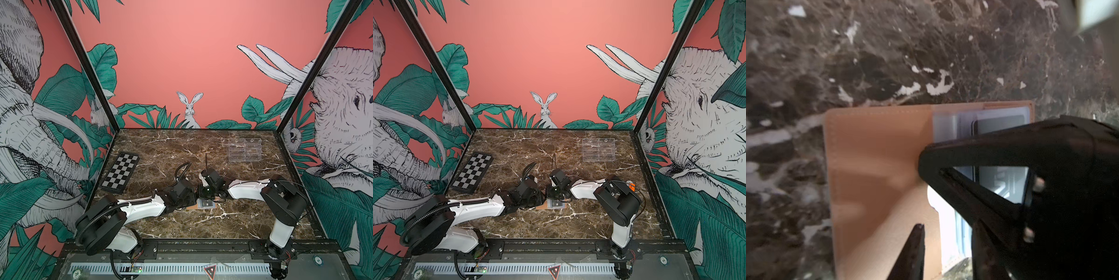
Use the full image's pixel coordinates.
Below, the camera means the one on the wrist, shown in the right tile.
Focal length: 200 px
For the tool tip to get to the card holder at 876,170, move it 3.9 cm to the left, 1.6 cm up and 2.5 cm forward.
